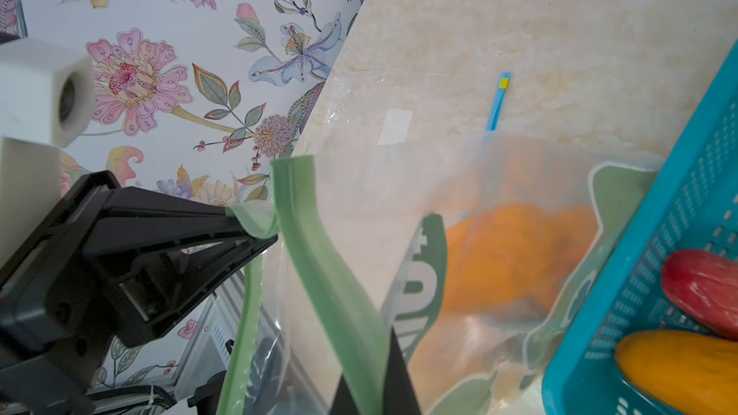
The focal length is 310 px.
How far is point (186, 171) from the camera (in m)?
0.58
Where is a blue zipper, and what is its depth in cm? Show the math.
Location: (497, 102)
Edge pixels: (490, 131), (506, 72)
Size in the image = √((506 - 490)² + (131 - 72)²) = 61 px
True size ≈ 7.7 cm
Depth = focal length · true size / size in the image = 310 · 7.7 / 61 = 39.1 cm
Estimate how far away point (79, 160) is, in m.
0.47
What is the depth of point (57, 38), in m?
0.41
